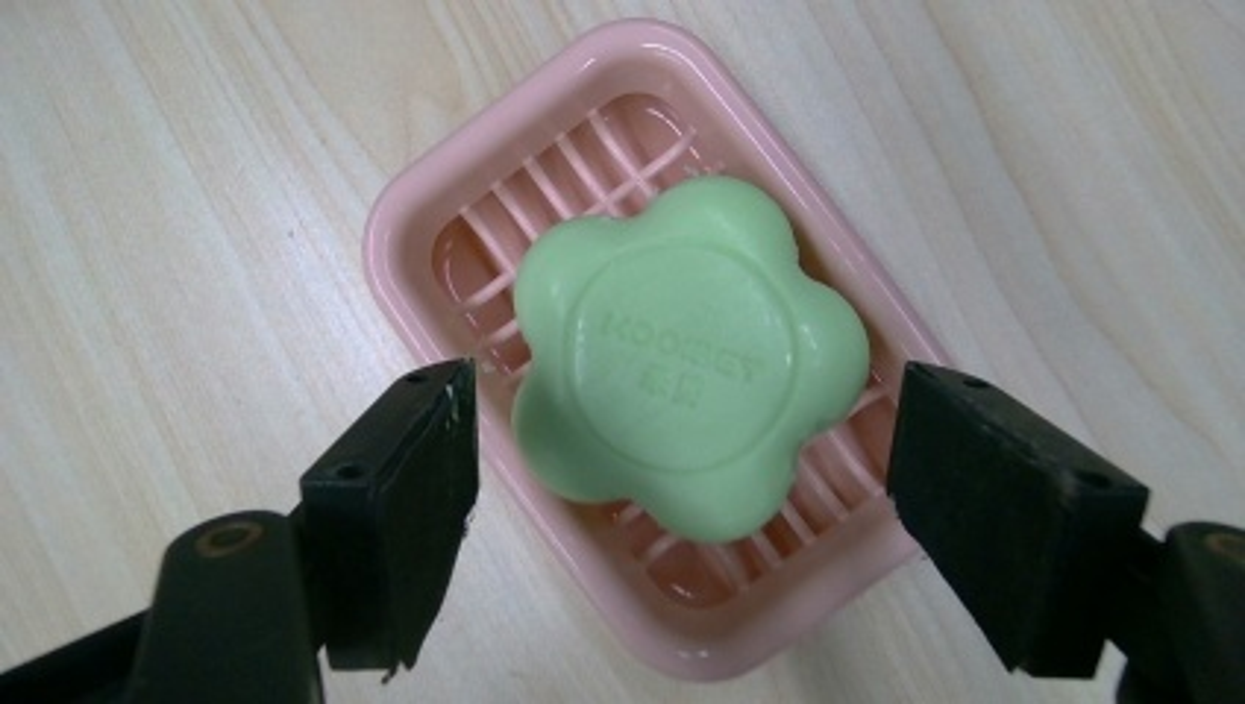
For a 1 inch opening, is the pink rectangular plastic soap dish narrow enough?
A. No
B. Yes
A
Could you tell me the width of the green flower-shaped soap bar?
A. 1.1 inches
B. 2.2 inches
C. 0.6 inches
B
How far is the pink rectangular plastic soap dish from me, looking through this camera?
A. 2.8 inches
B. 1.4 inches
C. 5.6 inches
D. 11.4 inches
C
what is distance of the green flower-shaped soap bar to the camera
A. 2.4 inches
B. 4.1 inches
B
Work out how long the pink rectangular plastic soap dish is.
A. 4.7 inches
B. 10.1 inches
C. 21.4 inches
A
